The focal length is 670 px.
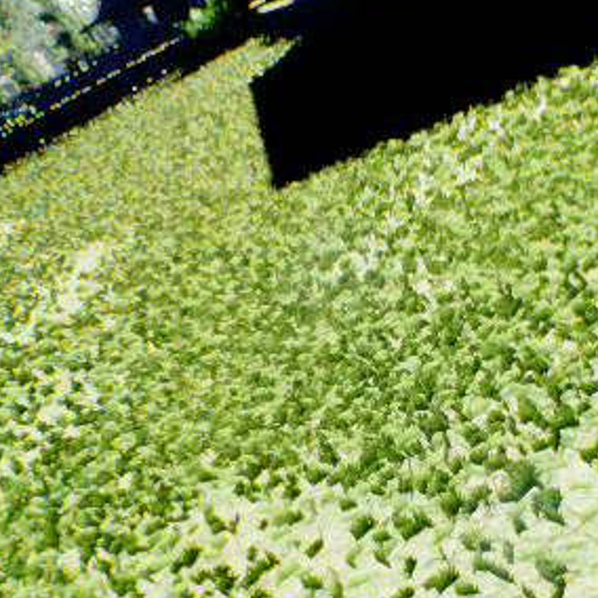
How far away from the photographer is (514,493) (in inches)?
99.8

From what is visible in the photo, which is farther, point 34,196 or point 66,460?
point 34,196

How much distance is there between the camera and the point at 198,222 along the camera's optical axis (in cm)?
821

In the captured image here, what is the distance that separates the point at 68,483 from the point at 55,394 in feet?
5.41

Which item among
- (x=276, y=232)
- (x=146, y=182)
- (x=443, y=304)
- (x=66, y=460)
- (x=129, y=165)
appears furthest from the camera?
(x=129, y=165)

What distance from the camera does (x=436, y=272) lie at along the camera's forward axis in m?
4.45

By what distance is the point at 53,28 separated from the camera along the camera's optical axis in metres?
77.3

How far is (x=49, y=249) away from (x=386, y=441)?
916cm

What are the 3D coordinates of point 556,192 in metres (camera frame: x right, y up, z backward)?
(1.76, 0.71, -4.45)

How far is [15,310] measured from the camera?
8.98 meters

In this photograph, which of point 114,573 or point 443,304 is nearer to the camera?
point 114,573

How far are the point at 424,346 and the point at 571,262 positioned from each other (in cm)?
100

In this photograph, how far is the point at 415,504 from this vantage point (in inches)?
112

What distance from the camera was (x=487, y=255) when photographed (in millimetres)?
4346

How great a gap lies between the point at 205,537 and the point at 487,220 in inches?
112

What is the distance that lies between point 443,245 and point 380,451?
1993 mm

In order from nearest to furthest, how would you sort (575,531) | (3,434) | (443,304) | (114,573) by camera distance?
(575,531), (114,573), (443,304), (3,434)

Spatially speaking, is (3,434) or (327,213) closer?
(3,434)

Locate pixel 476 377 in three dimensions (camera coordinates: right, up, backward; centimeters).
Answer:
(90, -40, -327)

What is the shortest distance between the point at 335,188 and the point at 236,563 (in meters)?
4.45

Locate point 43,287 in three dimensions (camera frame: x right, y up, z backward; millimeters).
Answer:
(-3165, 72, -9450)

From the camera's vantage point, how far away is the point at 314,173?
7670mm

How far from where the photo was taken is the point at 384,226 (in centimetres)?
553
